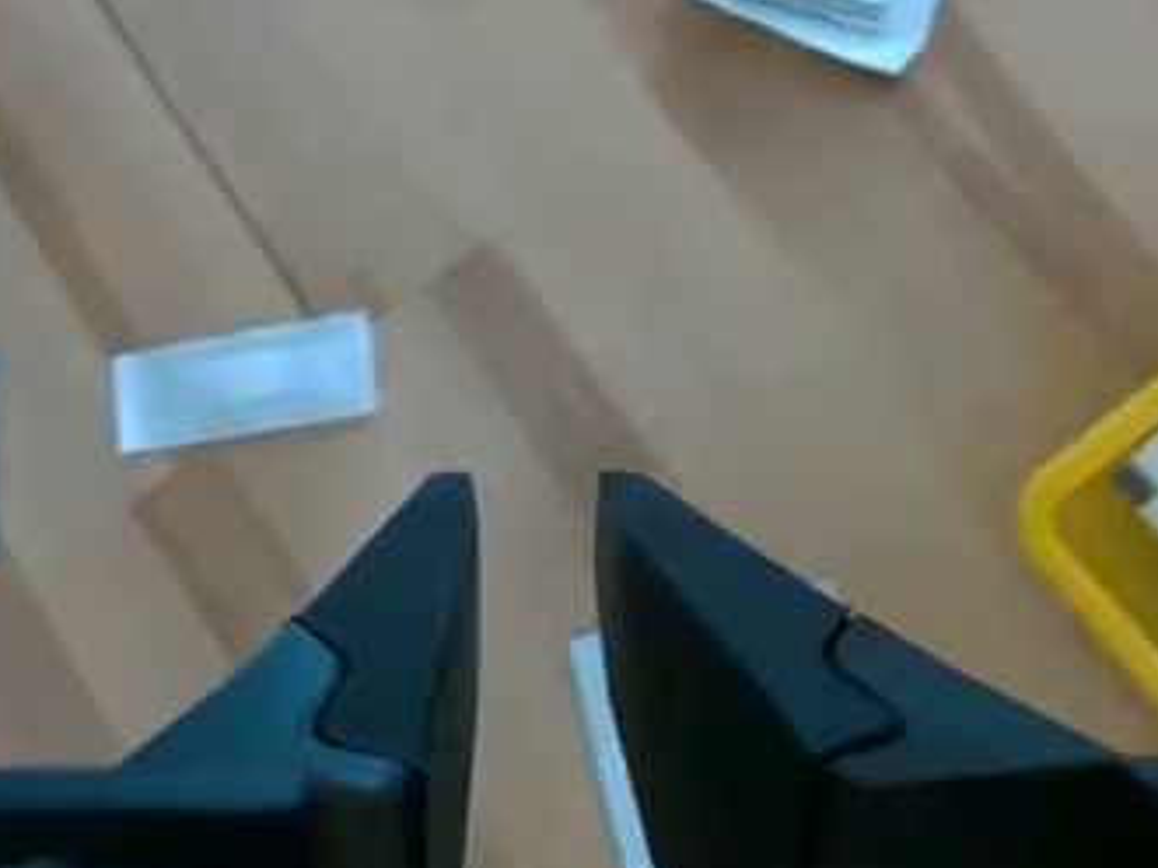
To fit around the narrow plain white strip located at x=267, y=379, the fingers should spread 2.2 centimetres.
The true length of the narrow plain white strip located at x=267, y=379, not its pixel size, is 6.0 centimetres.
